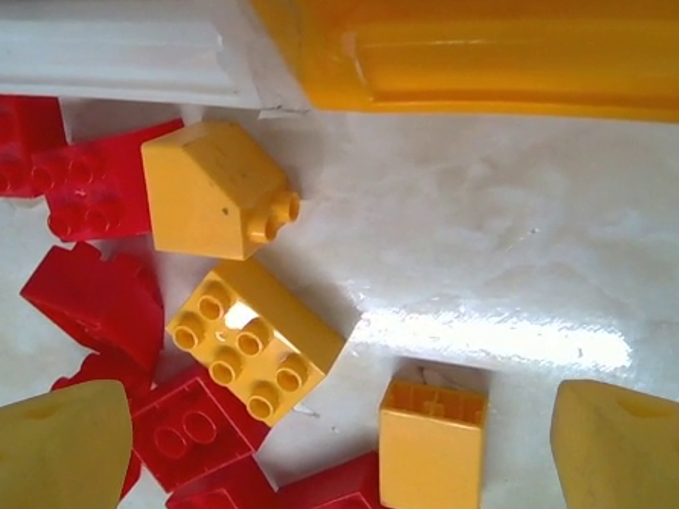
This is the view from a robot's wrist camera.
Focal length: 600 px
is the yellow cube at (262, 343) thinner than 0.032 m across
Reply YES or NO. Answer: NO
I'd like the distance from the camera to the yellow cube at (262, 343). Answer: 0.180 m
